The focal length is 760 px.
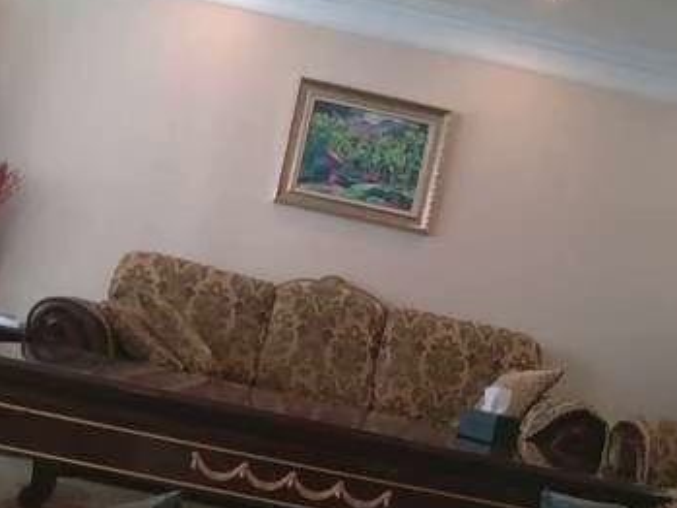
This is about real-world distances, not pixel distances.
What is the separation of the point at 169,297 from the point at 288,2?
5.321 ft

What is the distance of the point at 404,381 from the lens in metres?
3.39

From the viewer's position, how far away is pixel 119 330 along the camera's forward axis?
9.567 feet

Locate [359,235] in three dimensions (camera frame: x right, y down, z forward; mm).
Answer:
(105, -86, 3826)

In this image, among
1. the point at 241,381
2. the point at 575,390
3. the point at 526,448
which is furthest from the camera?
the point at 575,390

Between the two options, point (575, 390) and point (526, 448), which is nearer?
point (526, 448)

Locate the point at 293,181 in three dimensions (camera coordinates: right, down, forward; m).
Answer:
(-0.224, -0.355, 3.835)

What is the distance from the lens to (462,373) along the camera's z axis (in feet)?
11.21

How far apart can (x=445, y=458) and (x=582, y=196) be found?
101.74 inches

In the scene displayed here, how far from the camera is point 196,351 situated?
3.02 m

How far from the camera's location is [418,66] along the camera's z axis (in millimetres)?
3946

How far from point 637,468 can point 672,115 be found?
2140 millimetres

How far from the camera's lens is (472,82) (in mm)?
3951

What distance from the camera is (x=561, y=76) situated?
3.98 meters

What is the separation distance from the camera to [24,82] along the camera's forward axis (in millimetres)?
3826

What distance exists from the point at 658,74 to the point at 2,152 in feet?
10.92

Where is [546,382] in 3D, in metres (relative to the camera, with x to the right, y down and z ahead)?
(0.826, 0.516, 3.001)

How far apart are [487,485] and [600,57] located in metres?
2.97

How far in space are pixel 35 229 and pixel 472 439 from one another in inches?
102.63

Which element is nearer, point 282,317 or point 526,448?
point 526,448

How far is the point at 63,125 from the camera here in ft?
12.50

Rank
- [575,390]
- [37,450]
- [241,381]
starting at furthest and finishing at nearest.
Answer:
[575,390] > [241,381] > [37,450]

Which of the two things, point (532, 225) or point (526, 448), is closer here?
point (526, 448)
